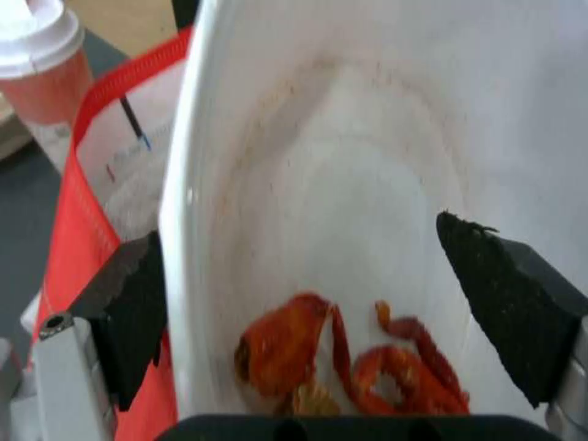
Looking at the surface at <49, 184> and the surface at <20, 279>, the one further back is the surface at <49, 184>.
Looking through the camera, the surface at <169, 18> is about 68.6 centimeters away.
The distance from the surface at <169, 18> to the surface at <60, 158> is 47.9 centimeters.
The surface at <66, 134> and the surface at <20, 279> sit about 16.9 centimeters from each other.
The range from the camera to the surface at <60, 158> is 31.6 centimeters.
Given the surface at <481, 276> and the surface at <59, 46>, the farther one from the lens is the surface at <59, 46>.
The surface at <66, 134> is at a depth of 30.2 centimeters.
